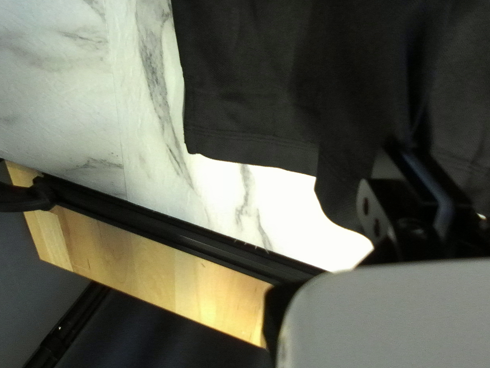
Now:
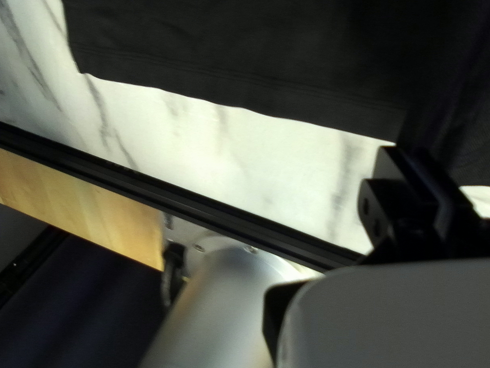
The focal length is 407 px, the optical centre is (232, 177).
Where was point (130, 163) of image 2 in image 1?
[264, 243]
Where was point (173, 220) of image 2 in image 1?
hidden
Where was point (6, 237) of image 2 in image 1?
[54, 299]
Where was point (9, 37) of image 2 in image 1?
[153, 114]
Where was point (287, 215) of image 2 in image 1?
hidden
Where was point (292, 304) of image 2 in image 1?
on the gripper
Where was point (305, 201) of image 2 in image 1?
hidden
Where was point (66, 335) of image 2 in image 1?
out of view
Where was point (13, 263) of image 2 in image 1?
[57, 326]
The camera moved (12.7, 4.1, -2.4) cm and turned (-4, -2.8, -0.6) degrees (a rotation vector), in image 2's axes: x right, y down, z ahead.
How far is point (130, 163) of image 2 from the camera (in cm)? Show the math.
Match in image 1: (264, 243)
Lens distortion: small
Corrected for the turn = (264, 243) rotated by (4, 2.8, 0.6) degrees = (283, 215)
Disparity in x = 283 − 130 = 153 px
Pixels from centre = 283 − 232 = 51 px
Depth = (focal length × move right − pixels from centre × move ahead) / disparity = (407 × 12.7 − 51 × (-2.4)) / 153 = (5168.9 − (-122.4)) / 153 = 5291.3 / 153 = 34.6 cm
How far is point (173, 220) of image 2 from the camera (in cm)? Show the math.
Match in image 1: hidden, so can't triangulate
Estimated depth ≈ 37.3 cm
